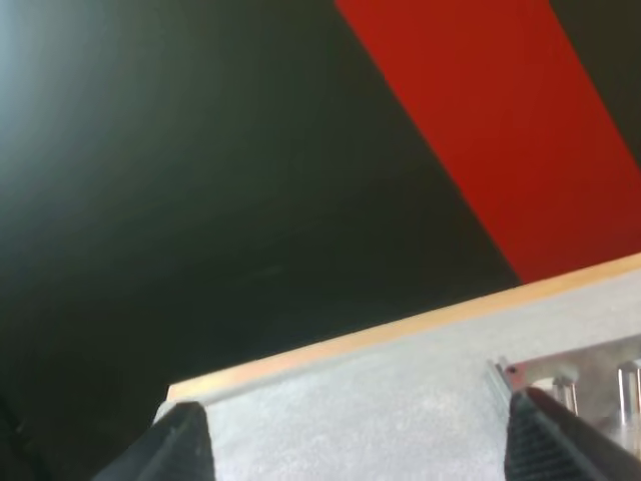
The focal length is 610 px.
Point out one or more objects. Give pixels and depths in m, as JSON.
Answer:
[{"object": "metal fixture", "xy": [591, 364], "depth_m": 0.587}]

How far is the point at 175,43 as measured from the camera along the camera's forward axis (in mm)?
980

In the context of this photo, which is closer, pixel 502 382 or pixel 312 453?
pixel 502 382

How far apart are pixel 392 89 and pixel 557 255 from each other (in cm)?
46.2

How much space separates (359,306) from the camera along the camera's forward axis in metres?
1.20

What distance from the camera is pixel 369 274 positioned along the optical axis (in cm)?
117.1

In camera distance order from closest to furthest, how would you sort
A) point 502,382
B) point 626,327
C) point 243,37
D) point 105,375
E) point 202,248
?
point 502,382, point 626,327, point 243,37, point 202,248, point 105,375

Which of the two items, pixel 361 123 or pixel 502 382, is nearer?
pixel 502 382

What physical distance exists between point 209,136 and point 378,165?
0.30 meters

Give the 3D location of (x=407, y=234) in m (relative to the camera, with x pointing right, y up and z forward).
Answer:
(0.139, 0.032, 1.144)

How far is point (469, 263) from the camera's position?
3.865 ft

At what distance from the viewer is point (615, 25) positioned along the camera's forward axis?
1.01 m

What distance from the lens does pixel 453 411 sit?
2.174ft

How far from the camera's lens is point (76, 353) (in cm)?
120.0

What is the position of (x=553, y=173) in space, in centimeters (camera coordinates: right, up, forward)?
(40.1, 14.2, 111.6)

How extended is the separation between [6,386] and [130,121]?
0.61 metres

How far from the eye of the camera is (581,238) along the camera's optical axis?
1174 mm

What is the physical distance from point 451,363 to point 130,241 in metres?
0.65
